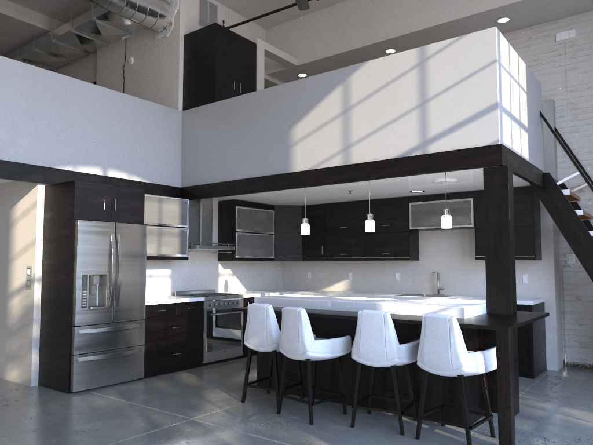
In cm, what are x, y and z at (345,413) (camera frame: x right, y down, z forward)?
(43, 160, 448)

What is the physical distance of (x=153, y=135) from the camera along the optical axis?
22.7ft

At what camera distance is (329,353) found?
4.34m

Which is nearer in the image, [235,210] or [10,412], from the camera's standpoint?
[10,412]

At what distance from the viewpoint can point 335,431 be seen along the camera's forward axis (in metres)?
4.04

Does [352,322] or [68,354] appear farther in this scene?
[68,354]

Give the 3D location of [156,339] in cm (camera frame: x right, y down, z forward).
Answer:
(-164, 128, 604)

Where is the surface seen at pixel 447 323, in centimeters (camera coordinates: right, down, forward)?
(109, 67, 371)

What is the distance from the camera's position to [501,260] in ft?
15.0

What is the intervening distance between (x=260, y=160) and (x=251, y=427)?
10.9 ft

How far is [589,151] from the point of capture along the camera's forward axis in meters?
6.62

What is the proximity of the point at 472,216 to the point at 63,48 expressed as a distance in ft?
23.3

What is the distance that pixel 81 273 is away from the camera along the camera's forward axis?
530 cm

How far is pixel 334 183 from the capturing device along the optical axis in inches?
224

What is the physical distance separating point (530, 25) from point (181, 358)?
646cm

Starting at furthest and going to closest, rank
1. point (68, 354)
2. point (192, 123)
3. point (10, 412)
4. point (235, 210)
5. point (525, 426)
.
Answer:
1. point (235, 210)
2. point (192, 123)
3. point (68, 354)
4. point (10, 412)
5. point (525, 426)

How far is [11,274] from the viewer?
5914 mm

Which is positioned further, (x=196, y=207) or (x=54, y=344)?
(x=196, y=207)

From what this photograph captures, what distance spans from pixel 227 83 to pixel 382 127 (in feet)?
9.15

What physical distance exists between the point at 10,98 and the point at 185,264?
3002 millimetres

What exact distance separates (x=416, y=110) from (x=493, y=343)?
2347 mm

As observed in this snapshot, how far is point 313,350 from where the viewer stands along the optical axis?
14.1 ft

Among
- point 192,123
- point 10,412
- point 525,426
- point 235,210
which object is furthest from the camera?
point 235,210
